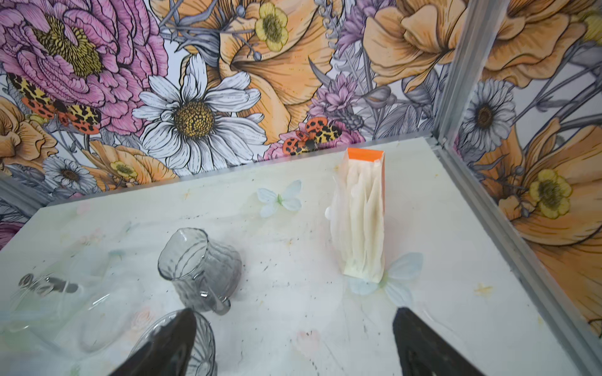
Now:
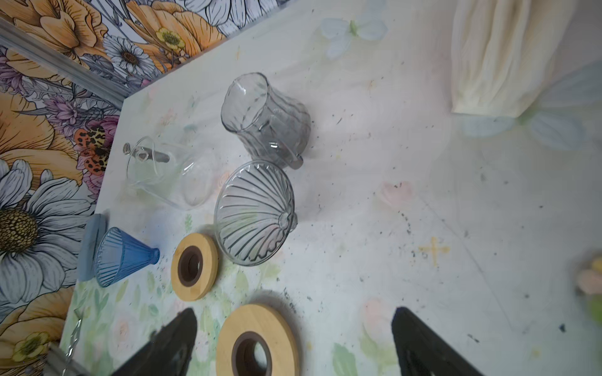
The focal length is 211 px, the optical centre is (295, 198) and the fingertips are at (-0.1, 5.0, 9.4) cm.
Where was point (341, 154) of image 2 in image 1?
[265, 299]
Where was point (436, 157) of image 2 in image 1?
[335, 309]
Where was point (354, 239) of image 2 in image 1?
out of view
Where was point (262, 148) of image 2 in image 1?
[192, 293]
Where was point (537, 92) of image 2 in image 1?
[382, 269]
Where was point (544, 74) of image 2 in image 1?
[382, 262]
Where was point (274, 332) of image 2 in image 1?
out of view
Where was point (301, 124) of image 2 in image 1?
[233, 270]
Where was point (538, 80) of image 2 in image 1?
[379, 264]
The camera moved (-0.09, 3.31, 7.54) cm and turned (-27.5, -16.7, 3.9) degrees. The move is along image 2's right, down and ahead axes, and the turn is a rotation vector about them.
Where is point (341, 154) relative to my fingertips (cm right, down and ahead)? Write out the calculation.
Match in image 1: (265, 299)
Lens distortion: small, but non-square pixels can throw off triangulation
Depth ~ 28.6 cm
Right of the camera ~ 6.3 cm
Down from the camera ~ -5.6 cm
Offset = (right, down, depth) - fingertips = (6.3, -5.6, 28.6) - (-0.1, 5.0, 9.4) = (6.4, -10.6, 19.2) cm
Between the fingers? no
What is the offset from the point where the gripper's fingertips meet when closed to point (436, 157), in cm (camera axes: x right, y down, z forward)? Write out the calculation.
Match in image 1: (335, 309)
Lens distortion: small, but non-square pixels can throw off triangulation
Depth ~ 23.1 cm
Right of the camera ~ 15.6 cm
Down from the camera ~ -4.3 cm
Offset = (right, down, depth) - fingertips = (15.6, -4.3, 23.1) - (-0.1, 5.0, 9.4) = (15.7, -9.3, 13.7) cm
Between the fingers? no
